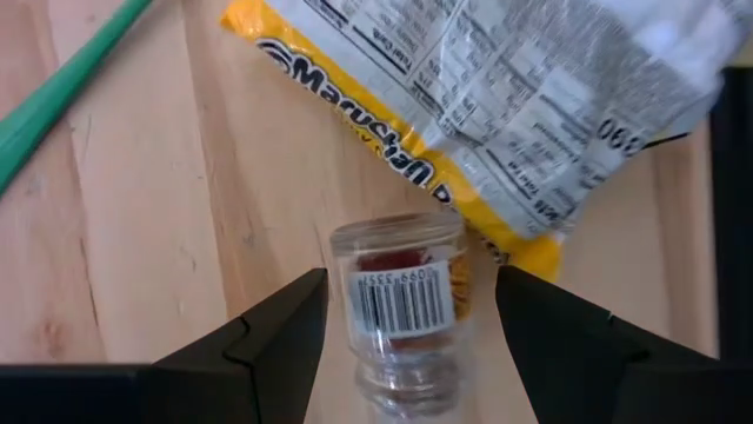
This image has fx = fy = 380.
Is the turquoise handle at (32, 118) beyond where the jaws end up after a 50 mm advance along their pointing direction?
no
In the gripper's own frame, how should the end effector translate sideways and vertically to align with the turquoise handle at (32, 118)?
Move the gripper 129 mm to the left and 43 mm up.
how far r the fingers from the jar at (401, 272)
About 11 mm from the jar at (401, 272).
